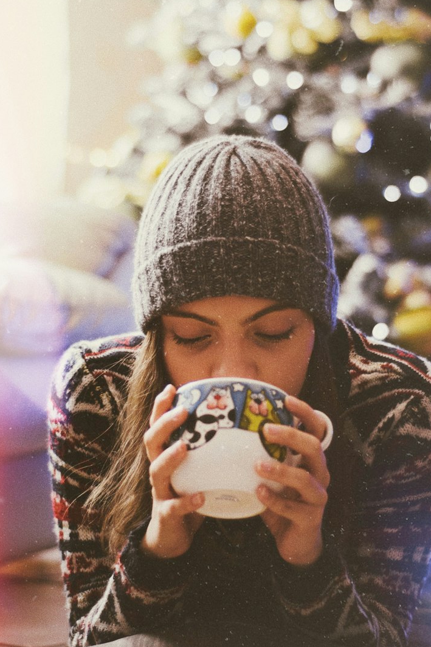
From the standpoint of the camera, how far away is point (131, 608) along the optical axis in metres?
1.03

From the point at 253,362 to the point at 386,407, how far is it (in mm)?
224

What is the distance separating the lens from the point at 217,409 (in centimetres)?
83

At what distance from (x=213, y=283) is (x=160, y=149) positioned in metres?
1.80

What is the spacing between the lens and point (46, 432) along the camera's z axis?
1959mm

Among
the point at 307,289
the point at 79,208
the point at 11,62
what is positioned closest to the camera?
the point at 307,289

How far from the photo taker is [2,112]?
11.6 feet

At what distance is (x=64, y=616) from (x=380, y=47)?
1420mm

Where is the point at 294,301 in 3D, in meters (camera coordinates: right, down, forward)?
(0.08, -0.02, 1.05)

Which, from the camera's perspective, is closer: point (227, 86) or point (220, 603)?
point (220, 603)

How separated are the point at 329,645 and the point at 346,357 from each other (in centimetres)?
34

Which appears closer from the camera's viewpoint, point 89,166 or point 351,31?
point 351,31

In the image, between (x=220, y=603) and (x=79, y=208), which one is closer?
(x=220, y=603)

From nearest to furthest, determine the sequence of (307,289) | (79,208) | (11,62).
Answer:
1. (307,289)
2. (79,208)
3. (11,62)

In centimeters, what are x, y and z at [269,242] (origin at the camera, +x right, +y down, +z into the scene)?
(5, -8, 105)

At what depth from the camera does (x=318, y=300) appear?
1081 mm

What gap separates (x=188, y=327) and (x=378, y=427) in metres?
0.25

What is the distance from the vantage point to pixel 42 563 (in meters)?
2.07

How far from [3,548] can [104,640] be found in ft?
2.99

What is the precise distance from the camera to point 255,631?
1036mm

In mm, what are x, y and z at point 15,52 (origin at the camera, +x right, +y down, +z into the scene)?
(-641, -868, 3489)

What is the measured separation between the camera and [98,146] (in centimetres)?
361

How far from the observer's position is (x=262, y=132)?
253cm
